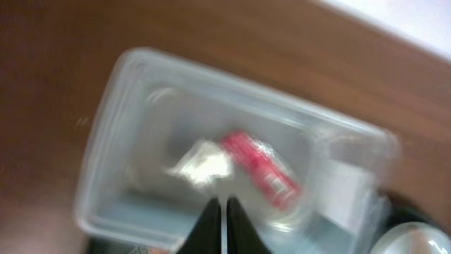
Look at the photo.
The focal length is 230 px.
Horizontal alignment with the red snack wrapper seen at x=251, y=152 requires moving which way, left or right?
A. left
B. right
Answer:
B
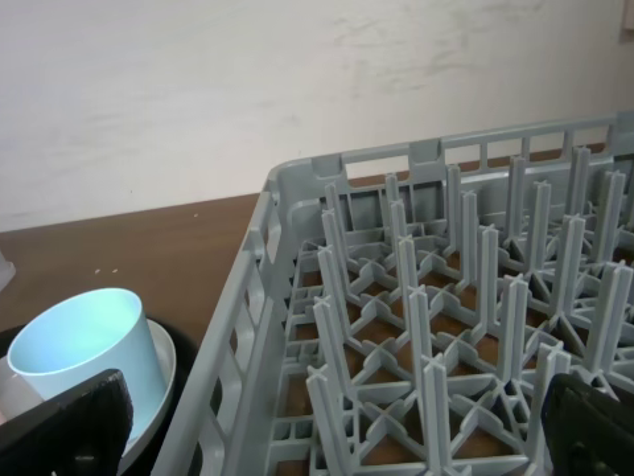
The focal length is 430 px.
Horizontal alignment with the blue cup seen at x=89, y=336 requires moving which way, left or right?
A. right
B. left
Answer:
B
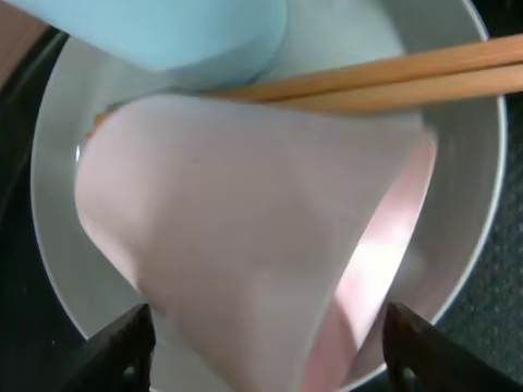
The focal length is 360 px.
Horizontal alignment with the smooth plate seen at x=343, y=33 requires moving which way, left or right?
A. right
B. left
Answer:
A
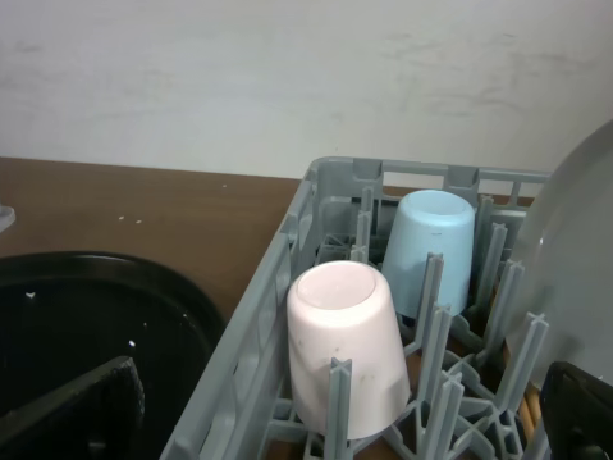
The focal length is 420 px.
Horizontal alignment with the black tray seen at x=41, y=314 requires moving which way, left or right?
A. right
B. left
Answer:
B
